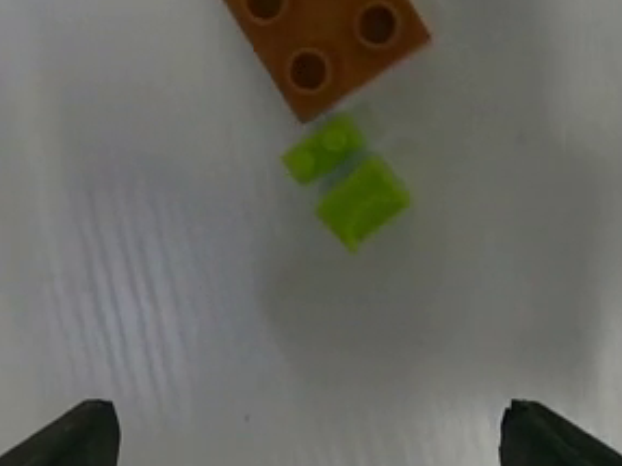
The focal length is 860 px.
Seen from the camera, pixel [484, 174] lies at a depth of 181 millimeters.
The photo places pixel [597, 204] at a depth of 179 millimeters.
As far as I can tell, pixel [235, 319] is 194 millimeters from the camera.
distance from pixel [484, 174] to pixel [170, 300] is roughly 76 millimeters
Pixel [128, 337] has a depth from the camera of 199 millimeters.
